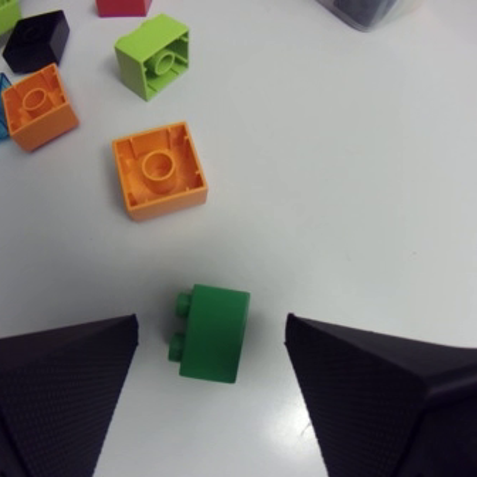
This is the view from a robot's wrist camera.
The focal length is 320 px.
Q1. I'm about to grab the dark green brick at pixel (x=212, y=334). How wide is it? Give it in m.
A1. 0.020 meters.

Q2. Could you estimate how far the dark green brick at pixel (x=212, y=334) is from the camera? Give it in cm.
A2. 10.3 centimeters.

